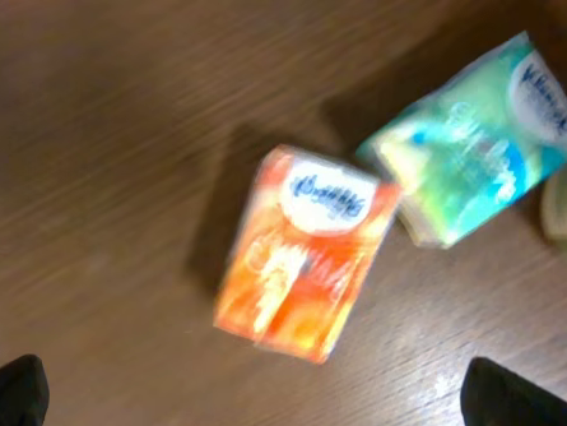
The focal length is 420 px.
Image-space vertical direction of the mint-green soft packet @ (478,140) relative to the orange pack: up or down?
(1) up
(2) down
Answer: (1)
The orange pack: which way does the mint-green soft packet have to move to get there, right or left?
(1) right
(2) left
Answer: (2)
Does the orange pack have a width below 3 centimetres?
(1) Yes
(2) No
Answer: (2)
Quick one: the mint-green soft packet wider than 10 centimetres?
(1) No
(2) Yes
Answer: (1)
